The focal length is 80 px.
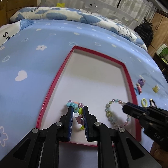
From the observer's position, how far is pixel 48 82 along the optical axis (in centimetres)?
17.4

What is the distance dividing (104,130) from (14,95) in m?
0.184

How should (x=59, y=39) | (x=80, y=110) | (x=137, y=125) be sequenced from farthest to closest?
(x=59, y=39) > (x=137, y=125) > (x=80, y=110)

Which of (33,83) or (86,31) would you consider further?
(86,31)

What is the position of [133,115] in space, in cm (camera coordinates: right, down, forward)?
(9.4, 5.7, 12.2)

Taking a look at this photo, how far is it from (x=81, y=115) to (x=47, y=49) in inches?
10.02

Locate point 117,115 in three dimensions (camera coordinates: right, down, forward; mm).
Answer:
(80, 74, 167)

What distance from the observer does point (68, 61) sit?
225mm

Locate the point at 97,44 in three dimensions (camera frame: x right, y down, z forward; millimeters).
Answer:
(74, -210, 381)

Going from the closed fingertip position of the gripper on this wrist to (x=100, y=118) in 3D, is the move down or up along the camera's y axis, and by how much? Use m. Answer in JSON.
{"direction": "down", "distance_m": 0.029}

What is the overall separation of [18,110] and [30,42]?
0.299m

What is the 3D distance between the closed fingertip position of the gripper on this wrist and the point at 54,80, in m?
0.071

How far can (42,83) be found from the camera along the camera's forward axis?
0.167m

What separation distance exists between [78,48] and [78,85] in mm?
159

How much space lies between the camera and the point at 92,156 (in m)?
0.098

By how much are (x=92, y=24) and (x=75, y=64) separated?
747 millimetres

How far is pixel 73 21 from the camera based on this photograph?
619 mm

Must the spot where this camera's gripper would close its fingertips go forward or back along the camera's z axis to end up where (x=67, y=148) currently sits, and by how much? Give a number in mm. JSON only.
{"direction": "back", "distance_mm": 28}

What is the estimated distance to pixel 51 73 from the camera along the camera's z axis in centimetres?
19.3

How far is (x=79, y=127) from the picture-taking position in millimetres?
131

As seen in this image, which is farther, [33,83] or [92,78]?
[92,78]

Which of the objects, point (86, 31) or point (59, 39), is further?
point (86, 31)

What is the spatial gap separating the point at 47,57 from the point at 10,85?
0.464 feet

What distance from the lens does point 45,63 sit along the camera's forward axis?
8.18 inches

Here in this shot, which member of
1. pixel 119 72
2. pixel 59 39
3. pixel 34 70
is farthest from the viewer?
pixel 59 39

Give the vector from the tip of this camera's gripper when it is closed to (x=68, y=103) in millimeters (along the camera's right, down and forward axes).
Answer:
(-17, -7, 8)

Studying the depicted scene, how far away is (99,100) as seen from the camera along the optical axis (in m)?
0.182
